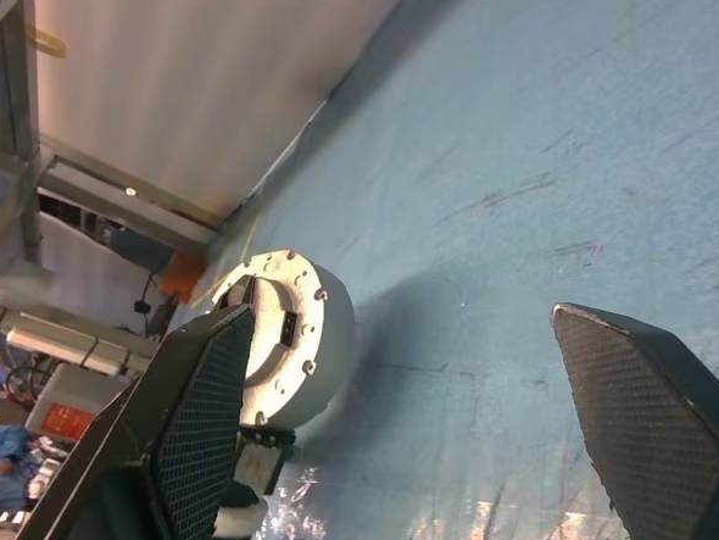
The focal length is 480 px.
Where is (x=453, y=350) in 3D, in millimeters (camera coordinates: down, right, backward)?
(37, 44, -225)

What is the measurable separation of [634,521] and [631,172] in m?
0.142

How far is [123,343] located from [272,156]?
1.568ft

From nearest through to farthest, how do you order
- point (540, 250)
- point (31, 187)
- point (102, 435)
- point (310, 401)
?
point (102, 435), point (540, 250), point (310, 401), point (31, 187)

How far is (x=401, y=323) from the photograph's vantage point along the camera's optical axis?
27.3 centimetres

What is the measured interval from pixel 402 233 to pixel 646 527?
0.252 metres

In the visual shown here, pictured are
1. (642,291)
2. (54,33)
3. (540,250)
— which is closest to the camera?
(642,291)

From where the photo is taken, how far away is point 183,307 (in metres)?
1.017

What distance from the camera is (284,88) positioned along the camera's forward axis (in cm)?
70.4

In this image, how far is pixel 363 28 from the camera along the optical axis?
599 millimetres

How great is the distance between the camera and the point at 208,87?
2.409ft

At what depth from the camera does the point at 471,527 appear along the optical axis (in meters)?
0.177

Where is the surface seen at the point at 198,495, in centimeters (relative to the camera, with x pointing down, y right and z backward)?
(3.4, -2.4, -7.2)

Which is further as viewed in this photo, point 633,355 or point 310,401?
point 310,401

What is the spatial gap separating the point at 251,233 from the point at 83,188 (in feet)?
1.633

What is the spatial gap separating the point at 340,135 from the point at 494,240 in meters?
0.347

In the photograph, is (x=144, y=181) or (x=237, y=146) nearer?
(x=237, y=146)

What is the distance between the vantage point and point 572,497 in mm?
149

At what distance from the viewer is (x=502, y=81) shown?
0.287 meters

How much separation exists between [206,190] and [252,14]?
392 mm

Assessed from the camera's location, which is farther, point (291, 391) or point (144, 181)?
point (144, 181)

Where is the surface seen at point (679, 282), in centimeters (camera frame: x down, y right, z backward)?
(0.4, 9.7, -14.7)

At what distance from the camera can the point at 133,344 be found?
0.948m
